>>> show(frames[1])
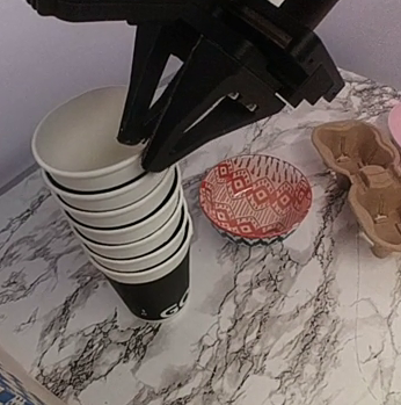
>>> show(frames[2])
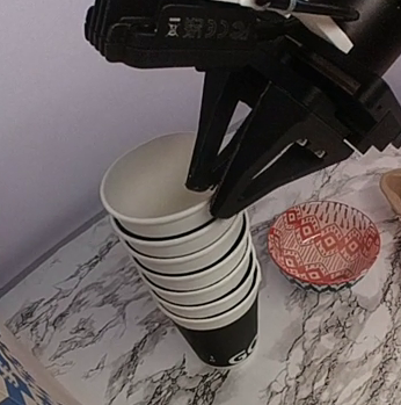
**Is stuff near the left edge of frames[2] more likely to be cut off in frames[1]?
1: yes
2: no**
1

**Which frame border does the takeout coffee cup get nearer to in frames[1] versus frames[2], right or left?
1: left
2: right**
1

